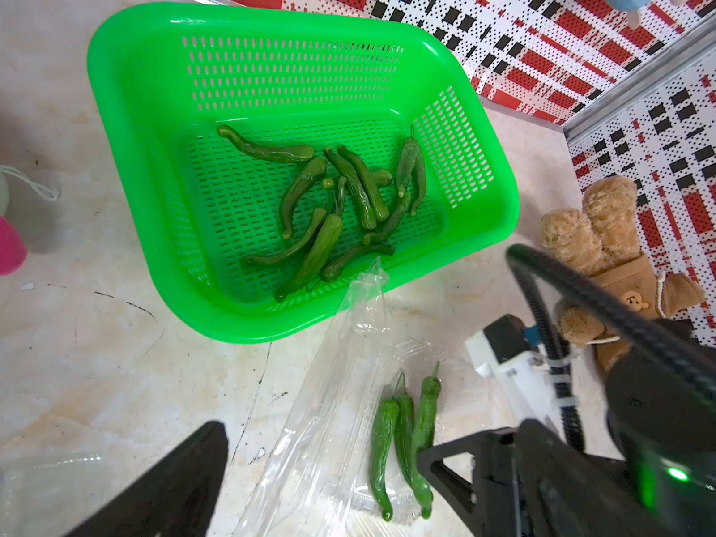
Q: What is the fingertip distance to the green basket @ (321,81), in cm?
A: 36.9 centimeters
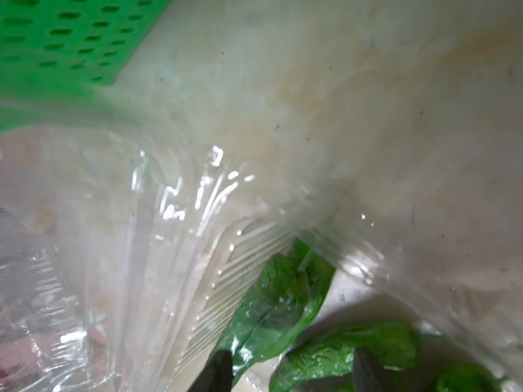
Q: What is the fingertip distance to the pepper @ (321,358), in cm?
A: 2.7 centimeters
